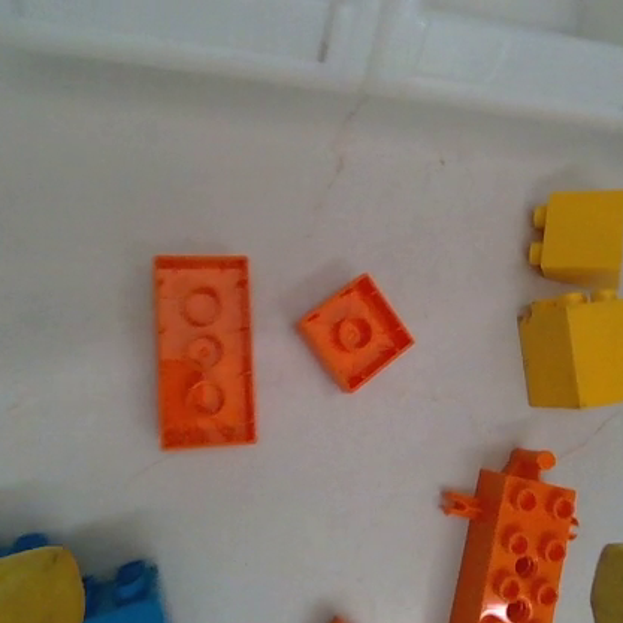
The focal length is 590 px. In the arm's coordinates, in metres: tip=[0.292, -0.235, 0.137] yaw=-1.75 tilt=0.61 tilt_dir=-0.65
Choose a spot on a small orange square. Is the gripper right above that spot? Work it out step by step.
Small orange square: at (356, 330)
Where the gripper would land: (231, 487)
Error right in the picture ≈ 0.044 m
Error up in the picture ≈ 0.056 m
Picture right, in the arm's axes = (cos(yaw), sin(yaw)) = (cos(-1.75), sin(-1.75)) = (-0.178, -0.984)
Picture up, in the arm's axes = (-sin(yaw), cos(yaw)) = (0.984, -0.178)
Move = error right × picture right + error up × picture up = 0.044 × (-0.178, -0.984) + 0.056 × (0.984, -0.178) = (0.047, -0.053) m
Target = tip + move = (0.292, -0.235) + (0.047, -0.053) = (0.339, -0.288) m
Distance to move = √(0.047² + (-0.053)²) = 0.071 m
Lined up (within 0.02 m)? 0.071 ≥ 0.02, so no
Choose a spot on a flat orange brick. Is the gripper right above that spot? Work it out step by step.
Flat orange brick: at (203, 351)
Where the gripper would land: (231, 487)
Error right in the picture ≈ -0.012 m
Error up in the picture ≈ 0.047 m
Picture right, in the arm's axes = (cos(yaw), sin(yaw)) = (cos(-1.75), sin(-1.75)) = (-0.178, -0.984)
Picture up, in the arm's axes = (-sin(yaw), cos(yaw)) = (0.984, -0.178)
Move = error right × picture right + error up × picture up = -0.012 × (-0.178, -0.984) + 0.047 × (0.984, -0.178) = (0.048, 0.003) m
Target = tip + move = (0.292, -0.235) + (0.048, 0.003) = (0.340, -0.232) m
Distance to move = √(0.048² + 0.003²) = 0.048 m
Lined up (within 0.02 m)? 0.048 ≥ 0.02, so no
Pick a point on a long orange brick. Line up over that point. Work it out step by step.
Long orange brick: at (513, 584)
Where the gripper would land: (231, 487)
Error right in the picture ≈ 0.099 m
Error up in the picture ≈ -0.037 m
Picture right, in the arm's axes = (cos(yaw), sin(yaw)) = (cos(-1.75), sin(-1.75)) = (-0.178, -0.984)
Picture up, in the arm's axes = (-sin(yaw), cos(yaw)) = (0.984, -0.178)
Move = error right × picture right + error up × picture up = 0.099 × (-0.178, -0.984) + (-0.037) × (0.984, -0.178) = (-0.054, -0.091) m
Target = tip + move = (0.292, -0.235) + (-0.054, -0.091) = (0.238, -0.326) m
Distance to move = √((-0.054)² + (-0.091)²) = 0.106 m
Lined up already (within 0.02 m)? 0.106 ≥ 0.02, so no
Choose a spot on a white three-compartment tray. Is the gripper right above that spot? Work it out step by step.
White three-compartment tray: at (520, 76)
Where the gripper would land: (231, 487)
Error right in the picture ≈ 0.094 m
Error up in the picture ≈ 0.143 m
Picture right, in the arm's axes = (cos(yaw), sin(yaw)) = (cos(-1.75), sin(-1.75)) = (-0.178, -0.984)
Picture up, in the arm's axes = (-sin(yaw), cos(yaw)) = (0.984, -0.178)
Move = error right × picture right + error up × picture up = 0.094 × (-0.178, -0.984) + 0.143 × (0.984, -0.178) = (0.124, -0.118) m
Target = tip + move = (0.292, -0.235) + (0.124, -0.118) = (0.416, -0.353) m
Distance to move = √(0.124² + (-0.118)²) = 0.171 m
Lined up (within 0.02 m)? 0.171 ≥ 0.02, so no
